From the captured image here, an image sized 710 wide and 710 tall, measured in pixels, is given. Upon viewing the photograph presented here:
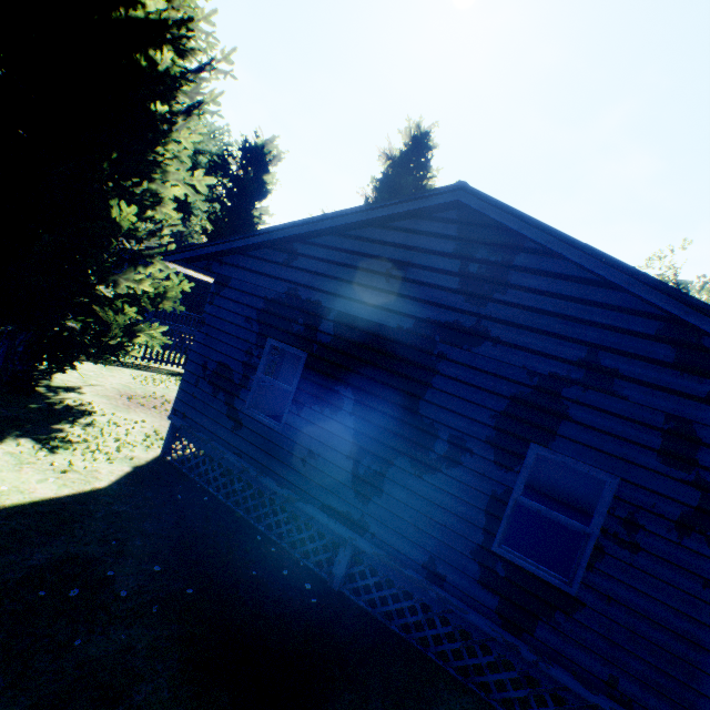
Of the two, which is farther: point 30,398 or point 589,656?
point 30,398

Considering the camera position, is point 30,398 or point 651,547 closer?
point 651,547

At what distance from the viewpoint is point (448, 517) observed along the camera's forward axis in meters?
5.23

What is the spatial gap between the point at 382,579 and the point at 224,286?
6.52m

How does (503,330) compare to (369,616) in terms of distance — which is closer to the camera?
(503,330)

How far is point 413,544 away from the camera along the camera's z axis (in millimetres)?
5422

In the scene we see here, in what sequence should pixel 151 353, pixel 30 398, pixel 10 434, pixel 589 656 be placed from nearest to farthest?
pixel 589 656 → pixel 10 434 → pixel 30 398 → pixel 151 353

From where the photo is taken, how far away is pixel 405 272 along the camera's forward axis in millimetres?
6004

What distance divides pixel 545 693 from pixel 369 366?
4932mm

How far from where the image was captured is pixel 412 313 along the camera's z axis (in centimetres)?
587

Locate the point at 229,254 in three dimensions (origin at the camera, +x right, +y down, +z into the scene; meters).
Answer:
(-2.81, -2.24, 7.91)

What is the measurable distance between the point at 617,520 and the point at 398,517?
9.36 feet

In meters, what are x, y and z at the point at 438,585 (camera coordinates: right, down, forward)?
(1.22, 3.36, 5.19)

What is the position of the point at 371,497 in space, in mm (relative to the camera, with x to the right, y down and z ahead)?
(263, 2334, 5812)

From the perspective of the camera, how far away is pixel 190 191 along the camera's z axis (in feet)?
33.4

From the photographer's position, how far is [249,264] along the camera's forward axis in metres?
7.67

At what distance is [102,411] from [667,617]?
38.7 ft

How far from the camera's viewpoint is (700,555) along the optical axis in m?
3.99

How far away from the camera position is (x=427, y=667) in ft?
16.5

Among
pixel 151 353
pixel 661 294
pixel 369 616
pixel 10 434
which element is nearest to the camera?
pixel 661 294

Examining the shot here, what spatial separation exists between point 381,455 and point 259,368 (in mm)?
3056

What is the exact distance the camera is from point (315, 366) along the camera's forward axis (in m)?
6.60

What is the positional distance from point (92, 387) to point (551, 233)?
12.6 meters
